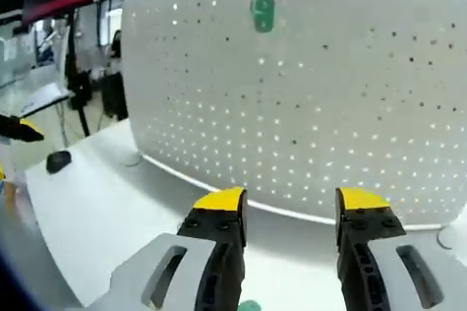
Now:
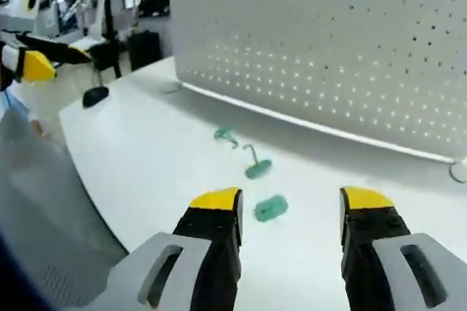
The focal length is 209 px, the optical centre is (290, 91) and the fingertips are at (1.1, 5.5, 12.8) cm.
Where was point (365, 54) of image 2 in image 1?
[340, 125]
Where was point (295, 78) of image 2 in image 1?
[259, 153]
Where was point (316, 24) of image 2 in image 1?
[280, 93]
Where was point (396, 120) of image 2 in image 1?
[381, 191]
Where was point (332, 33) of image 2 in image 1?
[300, 103]
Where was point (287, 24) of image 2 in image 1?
[245, 96]
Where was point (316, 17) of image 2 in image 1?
[279, 85]
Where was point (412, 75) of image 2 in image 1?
[398, 143]
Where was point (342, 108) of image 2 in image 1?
[316, 185]
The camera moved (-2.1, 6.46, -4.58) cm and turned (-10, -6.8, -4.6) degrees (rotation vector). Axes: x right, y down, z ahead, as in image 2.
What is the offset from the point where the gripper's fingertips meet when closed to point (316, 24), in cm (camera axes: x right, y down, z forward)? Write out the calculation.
Match in image 1: (280, 93)
Lens distortion: too large to triangulate
Depth by eye ~ 31.6 cm
Right of the camera ~ 4.0 cm
Down from the camera ~ -10.7 cm
Offset = (right, down, depth) - fingertips = (4.0, -10.7, 31.6) - (1.1, 5.5, 12.8) = (2.9, -16.2, 18.8) cm
Would the fingertips close on that exact spot? no
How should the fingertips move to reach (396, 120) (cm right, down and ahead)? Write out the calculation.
Match in image 1: (381, 191)
Lens distortion: too large to triangulate
Depth by eye ~ 32.6 cm
Right of the camera ~ 18.3 cm
Down from the camera ~ 5.0 cm
Offset = (right, down, depth) - fingertips = (18.3, 5.0, 32.6) - (1.1, 5.5, 12.8) = (17.2, -0.5, 19.8) cm
Would the fingertips close on that exact spot? no
